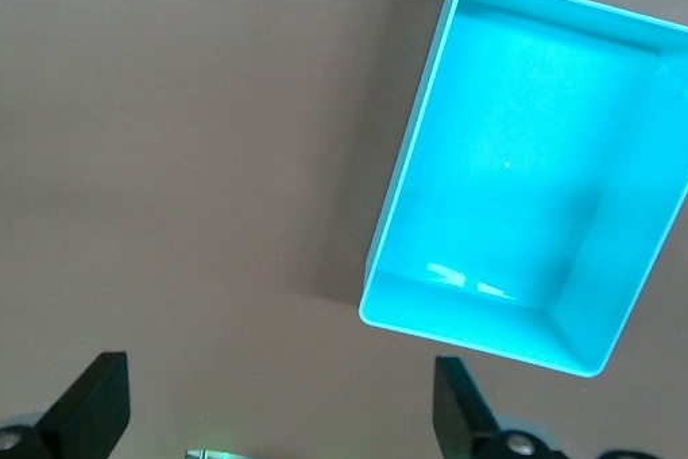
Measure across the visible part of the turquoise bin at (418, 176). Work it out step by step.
Actual span ≈ 23.1 cm
Opposite edges: (404, 138), (674, 219)
Apparent span = √((674 - 404)² + (219 - 138)²) = 282 px
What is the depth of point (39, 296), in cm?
60.9
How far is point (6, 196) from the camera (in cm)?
57.6
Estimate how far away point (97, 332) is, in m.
0.62
